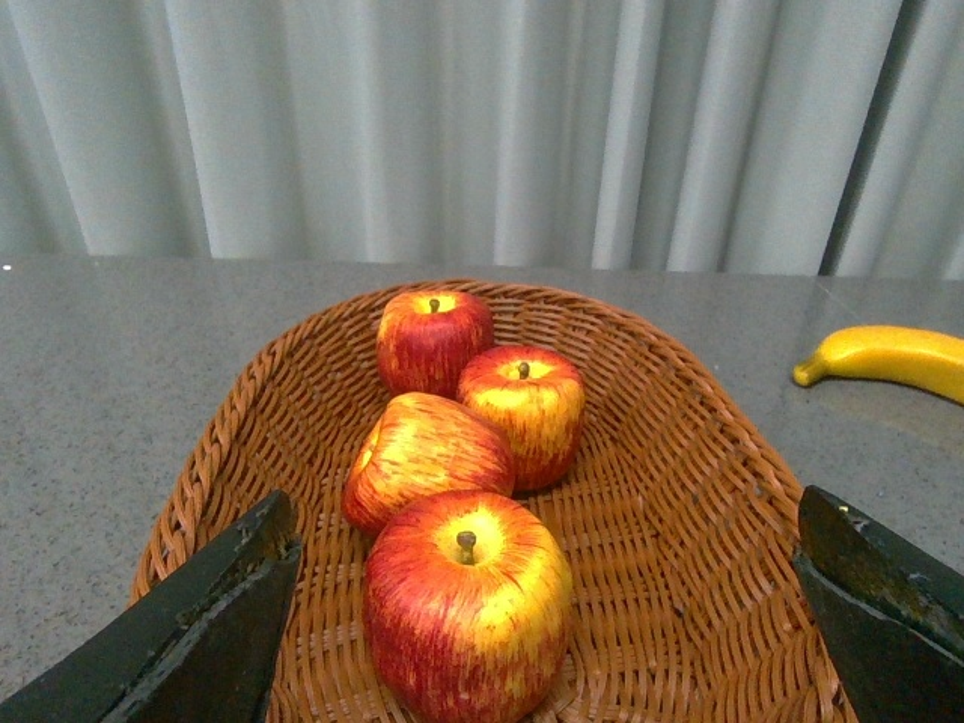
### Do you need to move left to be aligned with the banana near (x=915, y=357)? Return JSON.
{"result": false}

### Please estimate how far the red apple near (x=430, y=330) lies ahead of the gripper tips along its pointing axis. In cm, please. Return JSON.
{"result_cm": 21.5}

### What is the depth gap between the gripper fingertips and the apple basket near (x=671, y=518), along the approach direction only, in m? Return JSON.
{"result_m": 0.131}

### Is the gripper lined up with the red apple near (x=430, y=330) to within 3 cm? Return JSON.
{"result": false}

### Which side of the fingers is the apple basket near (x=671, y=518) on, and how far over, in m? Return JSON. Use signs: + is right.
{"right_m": 0.080}

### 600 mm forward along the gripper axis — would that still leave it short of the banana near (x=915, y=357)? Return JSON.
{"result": false}

